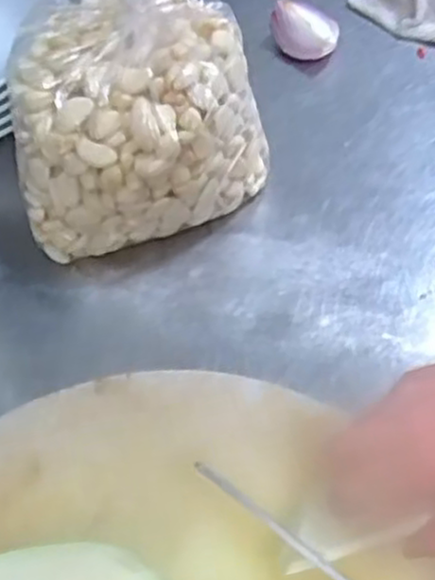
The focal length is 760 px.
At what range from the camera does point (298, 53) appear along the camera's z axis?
0.732 meters

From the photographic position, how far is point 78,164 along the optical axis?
56.7cm

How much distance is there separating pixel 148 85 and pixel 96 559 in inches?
13.19

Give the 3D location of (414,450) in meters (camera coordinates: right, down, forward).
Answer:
(0.098, 0.079, 0.370)

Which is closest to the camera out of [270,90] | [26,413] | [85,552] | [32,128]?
[85,552]

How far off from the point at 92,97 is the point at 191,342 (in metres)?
0.210

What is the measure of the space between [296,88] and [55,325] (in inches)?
12.63

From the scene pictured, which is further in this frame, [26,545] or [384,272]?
[384,272]

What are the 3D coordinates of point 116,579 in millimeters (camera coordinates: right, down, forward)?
(-55, 159, 428)

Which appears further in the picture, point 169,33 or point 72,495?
point 169,33

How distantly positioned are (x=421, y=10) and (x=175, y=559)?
55.7 centimetres

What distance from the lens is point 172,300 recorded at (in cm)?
63.7

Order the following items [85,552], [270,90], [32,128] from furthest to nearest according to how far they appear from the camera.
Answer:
[270,90]
[32,128]
[85,552]

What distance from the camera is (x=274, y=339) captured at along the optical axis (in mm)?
610

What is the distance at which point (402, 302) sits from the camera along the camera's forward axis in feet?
1.980

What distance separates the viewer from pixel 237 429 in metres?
0.481

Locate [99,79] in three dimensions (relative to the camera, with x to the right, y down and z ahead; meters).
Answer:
(-0.089, -0.159, 0.576)

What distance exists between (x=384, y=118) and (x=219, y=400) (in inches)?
13.46

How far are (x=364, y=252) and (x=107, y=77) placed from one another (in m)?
0.250

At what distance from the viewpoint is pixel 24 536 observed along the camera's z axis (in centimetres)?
47.3

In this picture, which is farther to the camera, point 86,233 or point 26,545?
point 86,233

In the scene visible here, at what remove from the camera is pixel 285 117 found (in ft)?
2.353

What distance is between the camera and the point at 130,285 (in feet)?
2.141
